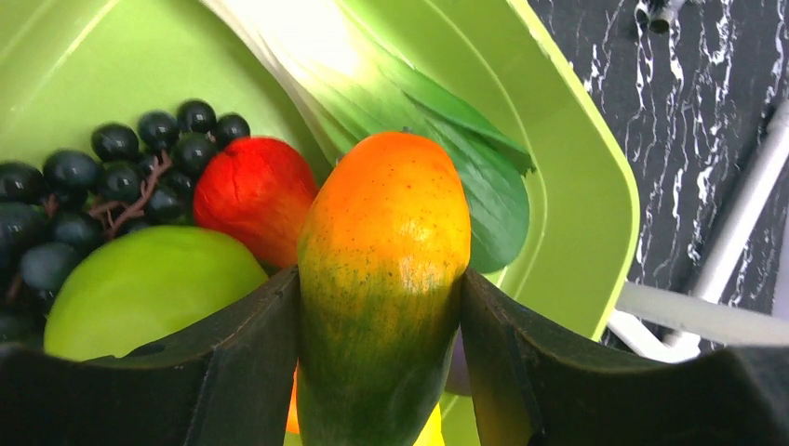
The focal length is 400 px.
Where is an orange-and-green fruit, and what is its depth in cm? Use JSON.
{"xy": [384, 237], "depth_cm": 11.2}
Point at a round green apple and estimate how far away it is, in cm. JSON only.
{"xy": [168, 273], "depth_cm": 13.2}
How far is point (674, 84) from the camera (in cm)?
40.6
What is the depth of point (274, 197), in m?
0.180
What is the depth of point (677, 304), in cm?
27.9
